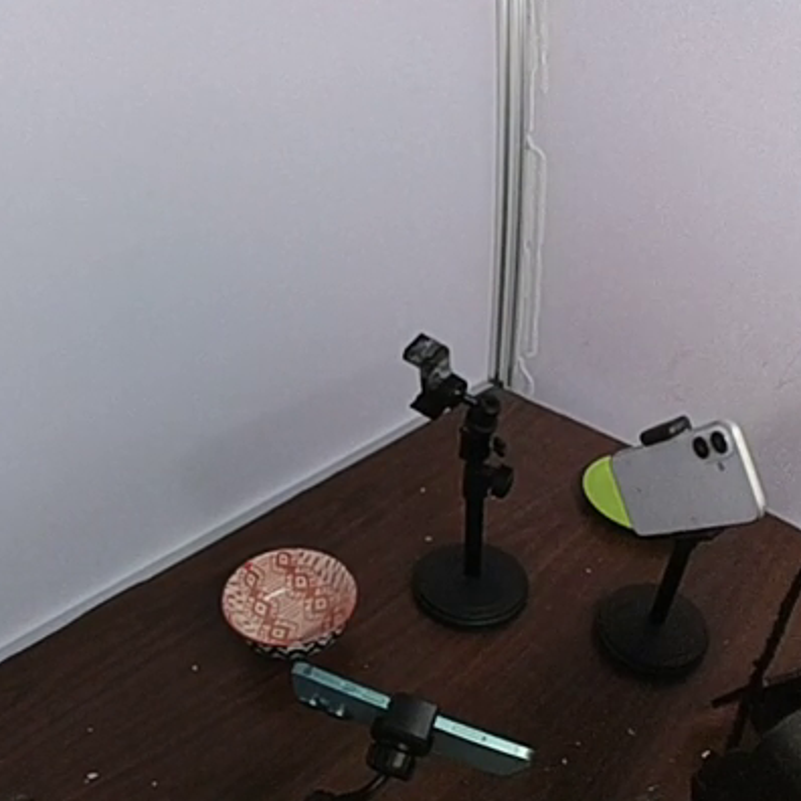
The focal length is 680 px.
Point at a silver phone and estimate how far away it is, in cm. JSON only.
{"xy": [694, 482], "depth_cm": 42.4}
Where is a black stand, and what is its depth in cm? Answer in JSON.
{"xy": [650, 626], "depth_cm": 57.3}
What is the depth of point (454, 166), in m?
0.787
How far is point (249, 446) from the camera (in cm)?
76.1
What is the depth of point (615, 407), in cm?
90.5
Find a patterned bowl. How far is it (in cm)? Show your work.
Pixel: (290, 599)
Opposite edges: (248, 642), (332, 558)
Size in pixels = √((332 - 248)² + (642 - 558)²) = 119 px
Physical size ≈ 10.9 cm
Distance = focal length · physical size / size in pixels = 680 · 10.9 / 119 = 62.3 cm
